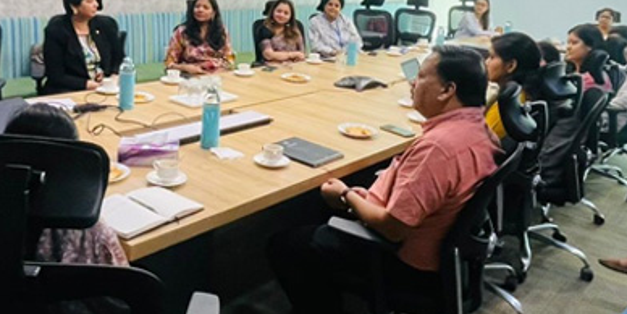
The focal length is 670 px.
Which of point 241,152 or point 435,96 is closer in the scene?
point 435,96

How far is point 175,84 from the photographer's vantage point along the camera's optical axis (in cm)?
364

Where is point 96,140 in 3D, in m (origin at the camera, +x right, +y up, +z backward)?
(-0.82, 0.06, -2.54)

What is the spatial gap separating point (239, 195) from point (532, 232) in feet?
6.79

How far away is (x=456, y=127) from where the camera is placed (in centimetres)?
201

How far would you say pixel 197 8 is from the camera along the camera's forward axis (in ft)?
15.0

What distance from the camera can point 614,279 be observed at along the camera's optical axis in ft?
11.1

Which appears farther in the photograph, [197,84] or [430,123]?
[197,84]

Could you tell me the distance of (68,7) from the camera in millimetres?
4222

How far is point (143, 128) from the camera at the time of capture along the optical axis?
276cm

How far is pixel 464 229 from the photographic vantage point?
1.95 metres

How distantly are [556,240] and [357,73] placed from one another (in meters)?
1.75

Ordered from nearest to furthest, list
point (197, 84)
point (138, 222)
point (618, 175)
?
point (138, 222) < point (197, 84) < point (618, 175)

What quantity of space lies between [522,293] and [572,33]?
1830mm

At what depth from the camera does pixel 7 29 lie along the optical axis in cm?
493

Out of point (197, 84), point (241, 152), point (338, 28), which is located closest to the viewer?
point (241, 152)

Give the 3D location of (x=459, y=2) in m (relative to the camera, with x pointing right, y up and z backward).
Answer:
(2.05, 2.14, -9.62)

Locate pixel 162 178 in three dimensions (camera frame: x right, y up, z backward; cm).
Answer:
(-48, -7, -210)

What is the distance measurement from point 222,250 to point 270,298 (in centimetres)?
54

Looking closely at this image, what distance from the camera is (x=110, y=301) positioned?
3.62 ft

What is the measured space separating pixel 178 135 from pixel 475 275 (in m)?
1.26

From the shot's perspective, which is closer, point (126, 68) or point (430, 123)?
point (430, 123)

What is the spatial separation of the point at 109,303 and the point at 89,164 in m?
0.24
